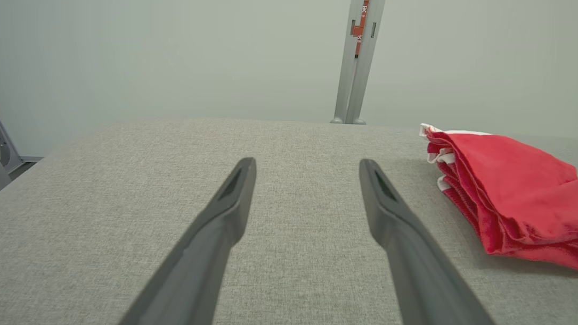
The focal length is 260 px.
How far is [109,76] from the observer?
2.218ft

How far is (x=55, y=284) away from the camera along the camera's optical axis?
0.192m

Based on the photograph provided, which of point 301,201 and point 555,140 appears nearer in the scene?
point 301,201

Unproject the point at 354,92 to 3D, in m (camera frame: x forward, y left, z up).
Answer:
(0.717, -0.184, 0.198)

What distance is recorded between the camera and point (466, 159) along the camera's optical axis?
0.775 feet

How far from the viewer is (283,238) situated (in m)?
0.228

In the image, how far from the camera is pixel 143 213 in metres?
0.248

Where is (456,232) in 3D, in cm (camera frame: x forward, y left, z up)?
(23.7, -15.6, -6.6)

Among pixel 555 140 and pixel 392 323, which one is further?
pixel 555 140

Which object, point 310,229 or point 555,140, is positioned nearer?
point 310,229

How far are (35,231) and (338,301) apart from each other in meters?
0.269

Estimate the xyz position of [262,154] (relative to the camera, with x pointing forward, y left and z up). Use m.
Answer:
(0.332, 0.033, 0.011)

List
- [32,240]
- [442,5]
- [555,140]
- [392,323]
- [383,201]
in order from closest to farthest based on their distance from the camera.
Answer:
1. [383,201]
2. [392,323]
3. [32,240]
4. [555,140]
5. [442,5]

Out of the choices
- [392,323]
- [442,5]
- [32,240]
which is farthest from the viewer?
[442,5]

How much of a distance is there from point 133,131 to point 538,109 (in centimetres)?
107.6

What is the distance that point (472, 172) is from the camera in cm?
22.7

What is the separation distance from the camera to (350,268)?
208mm

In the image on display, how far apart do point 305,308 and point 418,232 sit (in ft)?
0.461

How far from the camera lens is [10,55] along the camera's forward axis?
2.080ft

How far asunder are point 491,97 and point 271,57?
651 mm

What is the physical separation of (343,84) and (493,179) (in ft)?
1.706

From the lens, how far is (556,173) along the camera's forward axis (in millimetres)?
248

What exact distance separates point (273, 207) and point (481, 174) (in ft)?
0.655
